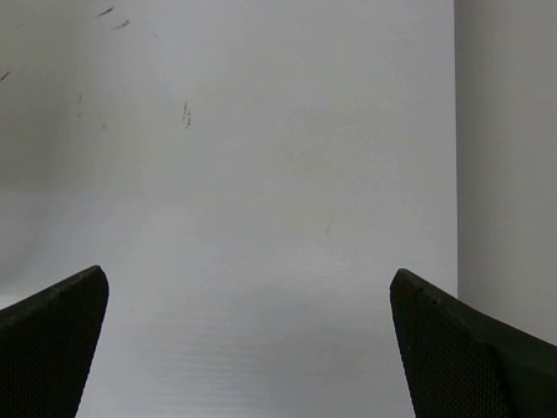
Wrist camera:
Checking the point at [123, 310] against the point at [446, 340], the one with less depth is the point at [446, 340].
The point at [456, 282] sits 40.2 cm from the camera.
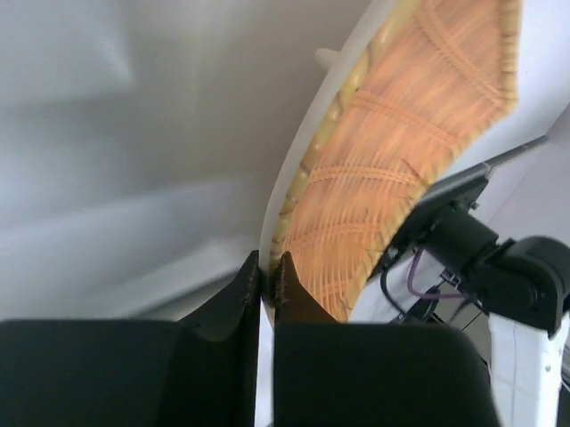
Checking the point at [541, 81] against the point at [300, 386], the one with less depth is the point at [300, 386].
The point at [115, 137] sits 11.6 cm from the camera.
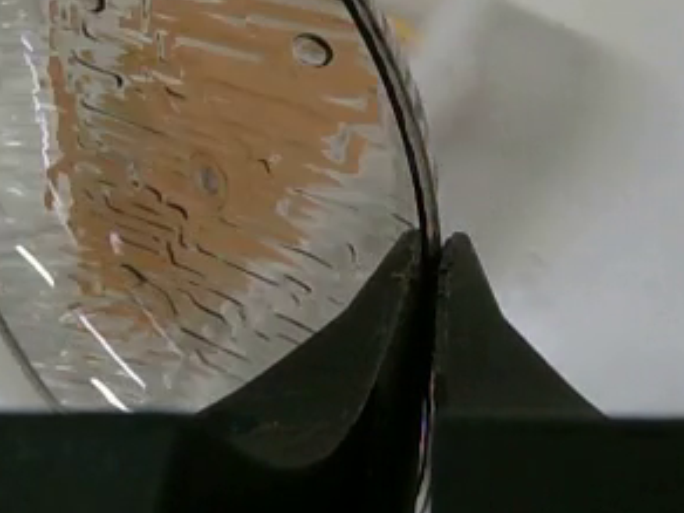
Checking the point at [137, 293] against the point at [586, 296], the one with less depth is the point at [137, 293].
The point at [113, 479] sits 3.5 cm from the camera.
